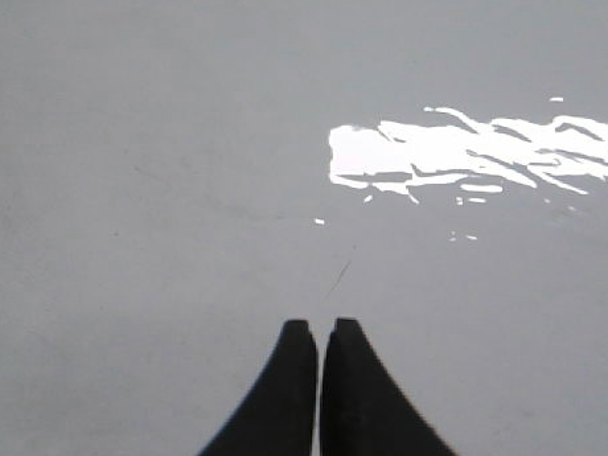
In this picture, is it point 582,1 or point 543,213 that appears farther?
point 582,1

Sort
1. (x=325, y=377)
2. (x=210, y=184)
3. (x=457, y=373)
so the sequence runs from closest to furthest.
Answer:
1. (x=325, y=377)
2. (x=457, y=373)
3. (x=210, y=184)

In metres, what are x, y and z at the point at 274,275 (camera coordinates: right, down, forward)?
(-0.011, 0.018, 0.252)

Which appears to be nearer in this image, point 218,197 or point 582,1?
point 218,197

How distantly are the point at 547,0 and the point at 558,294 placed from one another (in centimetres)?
13.3

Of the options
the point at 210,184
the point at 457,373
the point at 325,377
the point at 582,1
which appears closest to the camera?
the point at 325,377

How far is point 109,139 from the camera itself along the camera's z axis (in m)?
0.266

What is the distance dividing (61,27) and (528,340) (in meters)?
0.230

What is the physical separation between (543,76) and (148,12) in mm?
174

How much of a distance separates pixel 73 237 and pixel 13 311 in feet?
0.109

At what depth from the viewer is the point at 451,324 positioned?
24.6cm

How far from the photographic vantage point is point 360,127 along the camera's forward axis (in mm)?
269

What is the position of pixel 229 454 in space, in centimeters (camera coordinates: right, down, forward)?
(-0.8, 2.5, 7.5)

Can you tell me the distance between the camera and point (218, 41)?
0.279 meters

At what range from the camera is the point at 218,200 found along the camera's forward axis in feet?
0.853

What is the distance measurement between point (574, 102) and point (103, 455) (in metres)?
0.228

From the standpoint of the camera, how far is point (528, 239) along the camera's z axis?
255mm

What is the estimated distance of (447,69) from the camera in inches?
10.87

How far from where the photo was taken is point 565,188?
0.261 meters

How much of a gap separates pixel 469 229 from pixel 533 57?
8.5 centimetres

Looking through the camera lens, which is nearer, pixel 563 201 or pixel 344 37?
pixel 563 201

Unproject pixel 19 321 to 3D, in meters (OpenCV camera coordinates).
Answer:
(-0.104, 0.034, 0.246)

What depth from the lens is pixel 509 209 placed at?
0.849 ft
